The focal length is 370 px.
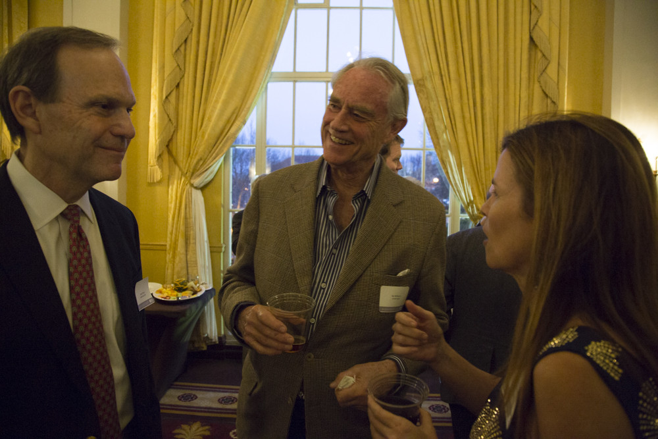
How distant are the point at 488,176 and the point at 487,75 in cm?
101

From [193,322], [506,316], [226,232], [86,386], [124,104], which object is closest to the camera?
[86,386]

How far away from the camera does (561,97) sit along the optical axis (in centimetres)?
369

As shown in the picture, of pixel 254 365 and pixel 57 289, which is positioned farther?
pixel 254 365

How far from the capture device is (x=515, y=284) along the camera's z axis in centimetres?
167

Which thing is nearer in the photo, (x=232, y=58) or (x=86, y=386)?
(x=86, y=386)

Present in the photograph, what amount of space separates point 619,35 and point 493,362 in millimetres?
3710

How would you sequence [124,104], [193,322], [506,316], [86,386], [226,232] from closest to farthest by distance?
[86,386] < [124,104] < [506,316] < [193,322] < [226,232]

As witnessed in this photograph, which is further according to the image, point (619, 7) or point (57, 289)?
point (619, 7)

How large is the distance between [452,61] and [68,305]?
149 inches

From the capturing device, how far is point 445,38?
3.73 meters

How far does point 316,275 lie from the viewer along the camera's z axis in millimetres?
1298

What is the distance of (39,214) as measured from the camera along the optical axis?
1034mm

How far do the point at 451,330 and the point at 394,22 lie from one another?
11.5ft

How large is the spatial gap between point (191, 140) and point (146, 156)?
59 centimetres

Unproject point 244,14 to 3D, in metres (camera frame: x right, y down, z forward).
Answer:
(-0.87, -2.11, 3.76)

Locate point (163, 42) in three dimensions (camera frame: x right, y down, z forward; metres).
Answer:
(-1.73, -1.85, 3.84)

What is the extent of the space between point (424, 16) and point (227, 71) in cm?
208

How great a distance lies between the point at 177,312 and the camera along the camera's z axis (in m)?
2.99

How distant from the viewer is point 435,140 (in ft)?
12.6

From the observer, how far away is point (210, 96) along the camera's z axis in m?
3.84

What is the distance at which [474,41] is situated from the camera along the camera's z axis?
3668 millimetres

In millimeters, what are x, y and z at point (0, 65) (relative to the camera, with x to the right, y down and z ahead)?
(-931, -436, 1039)
